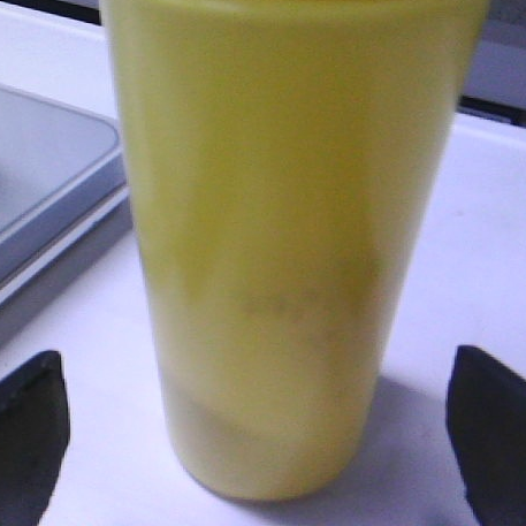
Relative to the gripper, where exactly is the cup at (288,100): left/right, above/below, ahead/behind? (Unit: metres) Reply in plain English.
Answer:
For the tool tip to get to the cup at (288,100), move it 0.002 m right, 0.060 m up and 0.015 m back.
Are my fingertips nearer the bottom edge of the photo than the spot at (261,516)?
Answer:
No.
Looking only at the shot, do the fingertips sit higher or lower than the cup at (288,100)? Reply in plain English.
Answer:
The fingertips are lower in the shot.
